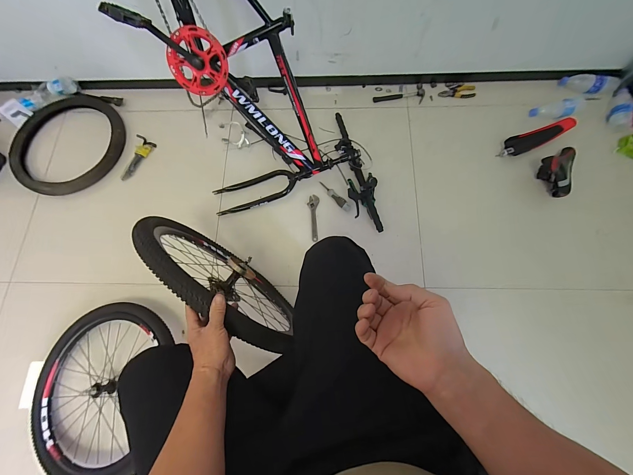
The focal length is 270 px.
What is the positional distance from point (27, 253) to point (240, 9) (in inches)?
48.39

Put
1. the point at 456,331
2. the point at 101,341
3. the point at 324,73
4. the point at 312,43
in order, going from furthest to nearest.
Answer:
the point at 324,73 → the point at 312,43 → the point at 101,341 → the point at 456,331

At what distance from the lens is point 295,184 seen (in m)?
1.051

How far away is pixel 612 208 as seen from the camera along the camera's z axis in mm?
988

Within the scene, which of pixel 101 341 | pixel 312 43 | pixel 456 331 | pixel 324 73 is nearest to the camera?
pixel 456 331

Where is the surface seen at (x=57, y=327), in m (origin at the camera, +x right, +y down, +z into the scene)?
(-1.001, 0.346, 1.032)

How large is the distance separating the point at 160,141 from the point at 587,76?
1711 millimetres

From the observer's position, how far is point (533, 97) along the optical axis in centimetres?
104.8

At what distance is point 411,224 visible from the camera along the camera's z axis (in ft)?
3.318

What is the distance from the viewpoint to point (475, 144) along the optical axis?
3.647 ft

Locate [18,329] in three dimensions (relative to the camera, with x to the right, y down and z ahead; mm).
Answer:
(-1131, 350, 1014)

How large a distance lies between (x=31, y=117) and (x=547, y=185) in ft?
6.963

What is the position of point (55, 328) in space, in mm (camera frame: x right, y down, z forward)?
(-1004, 349, 1030)

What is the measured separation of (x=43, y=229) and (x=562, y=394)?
226.7cm

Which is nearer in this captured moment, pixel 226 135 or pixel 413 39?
pixel 413 39

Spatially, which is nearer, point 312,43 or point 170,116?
point 312,43

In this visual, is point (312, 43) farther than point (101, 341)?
Yes

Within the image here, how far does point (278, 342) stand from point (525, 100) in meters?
1.286

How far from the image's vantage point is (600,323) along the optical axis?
106.4cm

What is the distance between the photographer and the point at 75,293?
1066 millimetres

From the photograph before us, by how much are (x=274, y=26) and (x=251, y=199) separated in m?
0.562

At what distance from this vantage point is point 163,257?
1.669ft

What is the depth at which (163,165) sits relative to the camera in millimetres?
1135
